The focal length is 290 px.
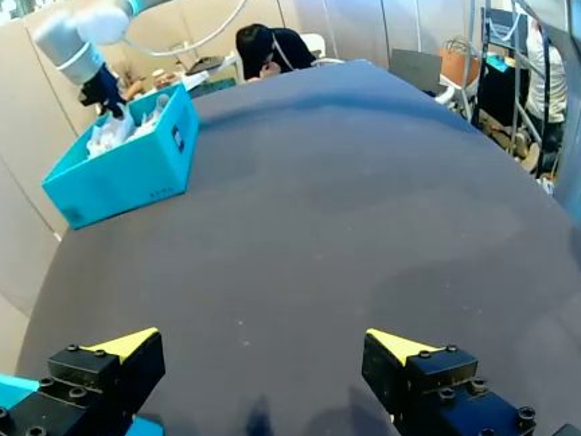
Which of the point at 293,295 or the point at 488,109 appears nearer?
the point at 293,295

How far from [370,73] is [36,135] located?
2261mm

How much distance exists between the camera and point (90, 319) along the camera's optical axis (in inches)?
13.04

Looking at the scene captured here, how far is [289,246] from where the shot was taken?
1.232ft

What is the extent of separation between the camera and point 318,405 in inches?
8.83

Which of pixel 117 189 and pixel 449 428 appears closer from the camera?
pixel 449 428

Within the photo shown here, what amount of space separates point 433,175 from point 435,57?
4.328ft

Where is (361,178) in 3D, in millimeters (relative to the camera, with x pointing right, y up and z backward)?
(116, 65, -455)

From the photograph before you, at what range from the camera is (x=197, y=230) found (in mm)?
433

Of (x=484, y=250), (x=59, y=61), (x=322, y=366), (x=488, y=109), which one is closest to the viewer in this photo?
(x=322, y=366)

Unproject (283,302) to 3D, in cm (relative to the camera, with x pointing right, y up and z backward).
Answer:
(-0.8, -9.6, -31.6)

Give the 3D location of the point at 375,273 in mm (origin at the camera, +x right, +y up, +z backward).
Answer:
(102, -65, -322)

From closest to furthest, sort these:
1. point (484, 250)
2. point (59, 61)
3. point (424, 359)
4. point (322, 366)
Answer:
point (424, 359) < point (322, 366) < point (484, 250) < point (59, 61)

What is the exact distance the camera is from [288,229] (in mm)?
400

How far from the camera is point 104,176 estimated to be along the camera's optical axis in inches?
17.71

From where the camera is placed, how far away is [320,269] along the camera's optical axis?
34.1 centimetres

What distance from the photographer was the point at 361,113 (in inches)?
24.93

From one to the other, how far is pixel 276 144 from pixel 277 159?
61 millimetres

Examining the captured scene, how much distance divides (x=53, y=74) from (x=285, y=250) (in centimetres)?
258.2

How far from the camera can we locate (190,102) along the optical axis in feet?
2.33

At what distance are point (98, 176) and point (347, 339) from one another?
500 mm

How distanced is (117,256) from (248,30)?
4.479 feet

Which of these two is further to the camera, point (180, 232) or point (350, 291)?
point (180, 232)
